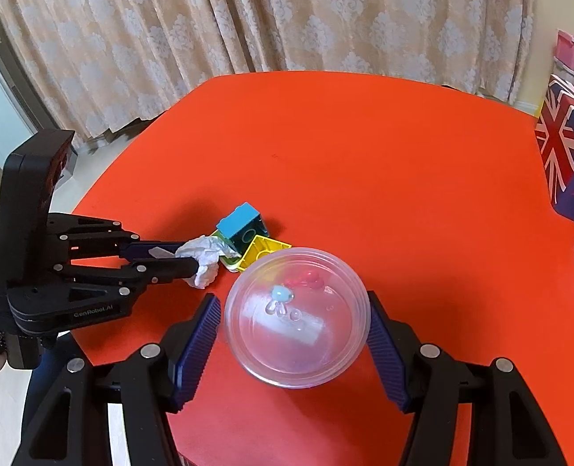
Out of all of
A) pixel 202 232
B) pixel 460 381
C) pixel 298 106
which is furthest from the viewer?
pixel 298 106

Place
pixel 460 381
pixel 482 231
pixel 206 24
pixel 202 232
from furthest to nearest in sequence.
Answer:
1. pixel 206 24
2. pixel 202 232
3. pixel 482 231
4. pixel 460 381

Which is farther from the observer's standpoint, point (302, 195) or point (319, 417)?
point (302, 195)

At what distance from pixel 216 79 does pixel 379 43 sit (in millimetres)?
764

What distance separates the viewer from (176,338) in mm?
85

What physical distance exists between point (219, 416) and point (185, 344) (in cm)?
12.9

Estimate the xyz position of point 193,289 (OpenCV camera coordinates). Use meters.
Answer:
(-0.083, 0.051, 0.231)

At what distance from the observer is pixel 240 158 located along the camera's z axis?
0.325m

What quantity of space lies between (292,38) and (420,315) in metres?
1.125

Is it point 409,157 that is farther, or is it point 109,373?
point 409,157

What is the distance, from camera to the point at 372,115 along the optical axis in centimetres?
32.3

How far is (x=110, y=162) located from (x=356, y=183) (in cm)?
183.6

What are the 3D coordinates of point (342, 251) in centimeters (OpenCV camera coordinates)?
(4.6, 1.5, 22.4)

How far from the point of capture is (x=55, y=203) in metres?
1.504

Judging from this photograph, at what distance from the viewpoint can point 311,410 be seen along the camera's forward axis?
0.518ft

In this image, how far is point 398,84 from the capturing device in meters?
0.363

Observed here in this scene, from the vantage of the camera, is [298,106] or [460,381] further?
[298,106]

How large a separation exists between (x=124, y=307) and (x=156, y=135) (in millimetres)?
375

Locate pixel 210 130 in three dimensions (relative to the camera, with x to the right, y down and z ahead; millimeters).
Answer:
(-115, -154, 381)

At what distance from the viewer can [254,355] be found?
0.348ft

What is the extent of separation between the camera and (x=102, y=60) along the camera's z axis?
40.18 inches

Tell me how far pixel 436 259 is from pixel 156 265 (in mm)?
216

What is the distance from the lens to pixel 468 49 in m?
0.713
